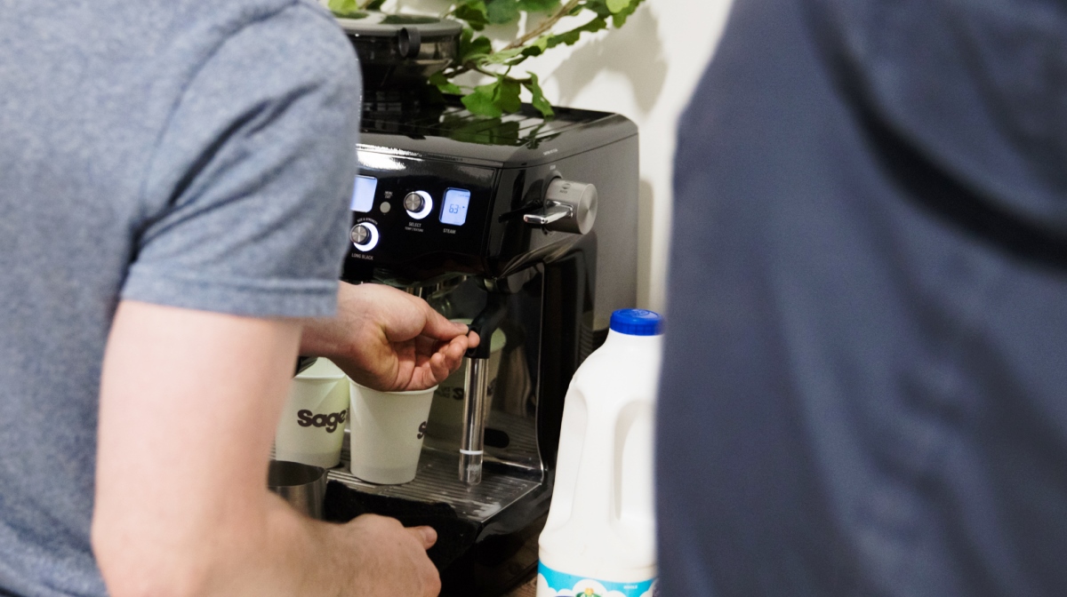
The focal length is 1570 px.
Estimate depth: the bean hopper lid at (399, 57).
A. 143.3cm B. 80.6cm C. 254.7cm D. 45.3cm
A

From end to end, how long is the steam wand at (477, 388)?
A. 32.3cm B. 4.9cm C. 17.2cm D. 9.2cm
C

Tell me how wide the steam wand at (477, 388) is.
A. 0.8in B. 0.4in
A

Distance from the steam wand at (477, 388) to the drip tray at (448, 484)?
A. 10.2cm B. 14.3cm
A

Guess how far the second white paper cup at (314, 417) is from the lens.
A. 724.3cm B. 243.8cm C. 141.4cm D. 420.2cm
C

